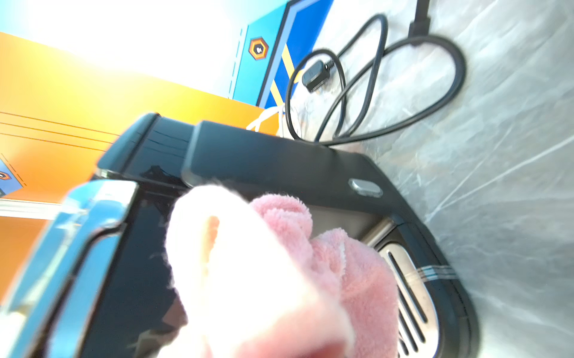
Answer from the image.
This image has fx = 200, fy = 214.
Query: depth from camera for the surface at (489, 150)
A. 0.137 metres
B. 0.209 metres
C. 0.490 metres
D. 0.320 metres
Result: A
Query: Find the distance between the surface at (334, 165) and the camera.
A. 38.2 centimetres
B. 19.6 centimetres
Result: B
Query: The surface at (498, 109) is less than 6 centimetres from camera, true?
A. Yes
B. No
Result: B
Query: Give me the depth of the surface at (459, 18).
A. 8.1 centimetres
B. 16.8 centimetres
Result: B
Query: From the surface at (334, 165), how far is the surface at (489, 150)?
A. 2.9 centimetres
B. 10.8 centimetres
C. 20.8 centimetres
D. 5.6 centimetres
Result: B
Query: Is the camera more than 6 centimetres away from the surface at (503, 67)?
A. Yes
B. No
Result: A
